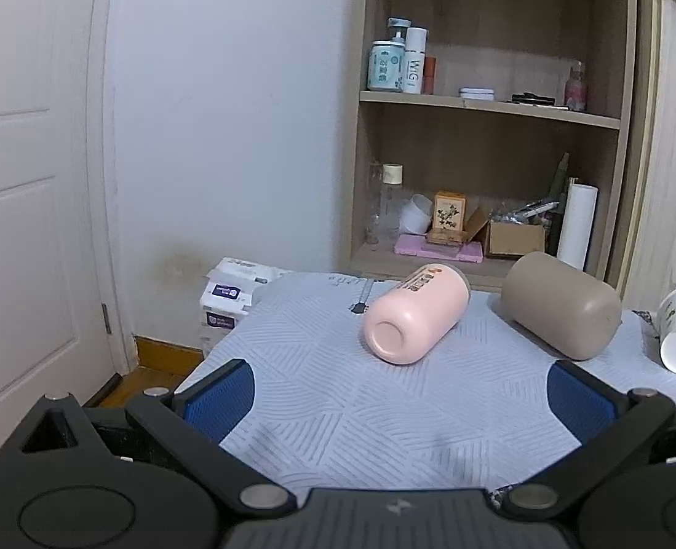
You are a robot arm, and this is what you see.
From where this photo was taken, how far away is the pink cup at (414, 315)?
35.9 cm.
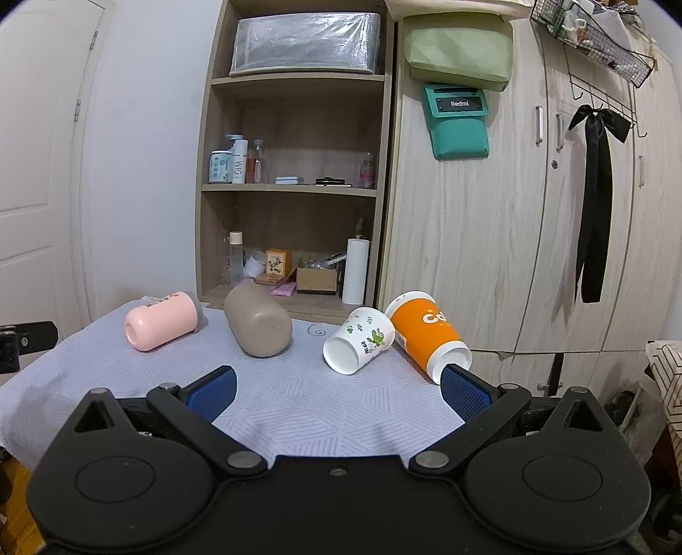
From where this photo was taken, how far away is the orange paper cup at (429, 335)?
39.7 cm.
